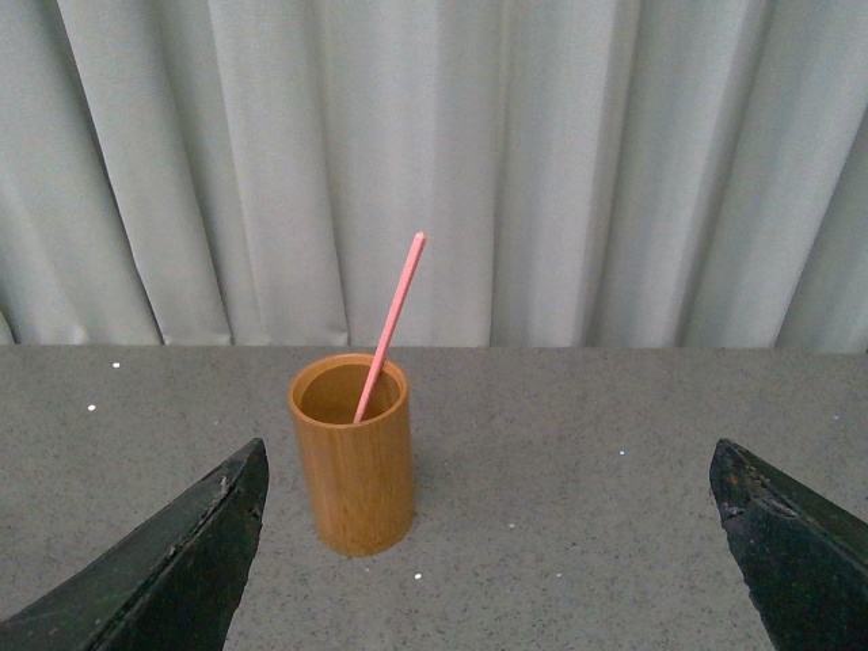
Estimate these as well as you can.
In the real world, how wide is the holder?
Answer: 75 mm
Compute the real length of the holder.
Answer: 148 mm
